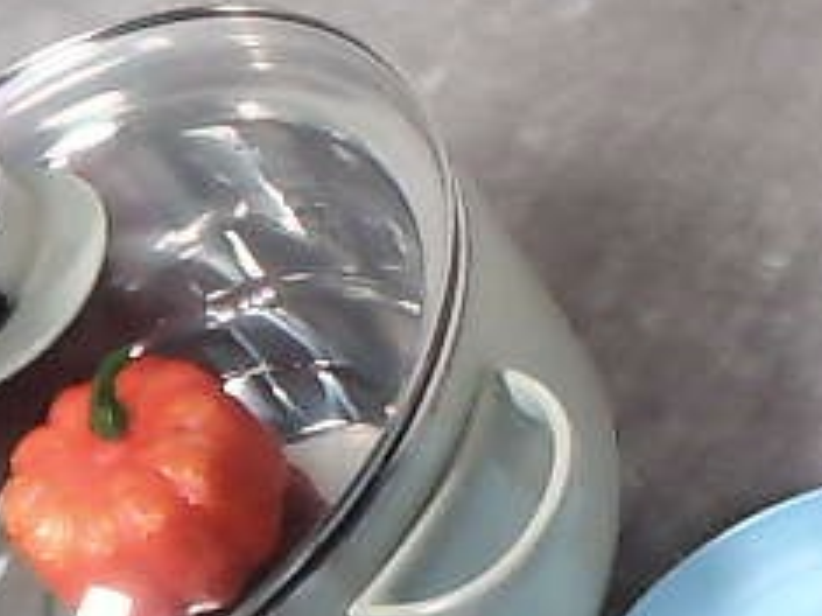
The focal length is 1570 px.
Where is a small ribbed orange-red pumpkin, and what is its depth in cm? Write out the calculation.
Pixel: (141, 491)
Edges: (57, 594), (239, 401)
Size in the image = √((239 - 57)² + (594 - 401)²) = 265 px
Physical size ≈ 7.3 cm
Depth = focal length · physical size / size in the image = 1570 · 7.3 / 265 = 43.2 cm
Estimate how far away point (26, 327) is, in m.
0.38
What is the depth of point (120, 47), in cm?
47.2
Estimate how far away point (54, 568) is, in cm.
43.7
